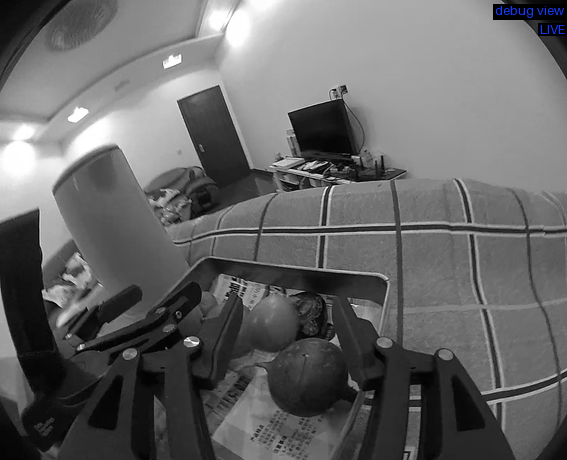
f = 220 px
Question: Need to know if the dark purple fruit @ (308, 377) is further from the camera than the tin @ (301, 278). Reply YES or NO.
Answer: NO

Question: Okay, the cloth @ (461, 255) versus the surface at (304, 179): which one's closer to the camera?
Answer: The cloth @ (461, 255)

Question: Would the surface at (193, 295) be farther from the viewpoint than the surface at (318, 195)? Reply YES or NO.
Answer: NO

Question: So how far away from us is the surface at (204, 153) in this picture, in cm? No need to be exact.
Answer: Roughly 379 cm

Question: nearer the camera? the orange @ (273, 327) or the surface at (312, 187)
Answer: The orange @ (273, 327)

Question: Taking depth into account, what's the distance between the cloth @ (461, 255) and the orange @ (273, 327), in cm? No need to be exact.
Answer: Roughly 18 cm

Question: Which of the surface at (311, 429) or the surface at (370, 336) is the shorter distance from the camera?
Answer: The surface at (370, 336)

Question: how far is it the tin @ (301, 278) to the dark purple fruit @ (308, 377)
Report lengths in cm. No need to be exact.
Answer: Roughly 10 cm

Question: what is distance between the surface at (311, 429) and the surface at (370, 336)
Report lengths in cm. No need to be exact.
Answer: Roughly 9 cm

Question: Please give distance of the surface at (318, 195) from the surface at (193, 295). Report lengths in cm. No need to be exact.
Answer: Roughly 18 cm

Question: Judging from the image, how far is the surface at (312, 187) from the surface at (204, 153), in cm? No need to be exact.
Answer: Roughly 292 cm

